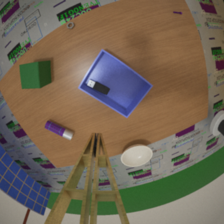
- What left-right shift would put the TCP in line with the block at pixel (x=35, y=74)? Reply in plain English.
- Roughly 11.2 cm to the left.
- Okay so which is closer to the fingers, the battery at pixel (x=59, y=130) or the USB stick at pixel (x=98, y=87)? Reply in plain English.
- Pretty sure it's the USB stick.
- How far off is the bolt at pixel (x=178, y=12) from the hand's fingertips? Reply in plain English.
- About 27.3 cm straight-line.
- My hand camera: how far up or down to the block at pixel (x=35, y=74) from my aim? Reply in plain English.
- 5.4 cm up in the tool frame.
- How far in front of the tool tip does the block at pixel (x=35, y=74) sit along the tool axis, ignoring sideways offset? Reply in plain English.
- About 8.7 cm, forward only.
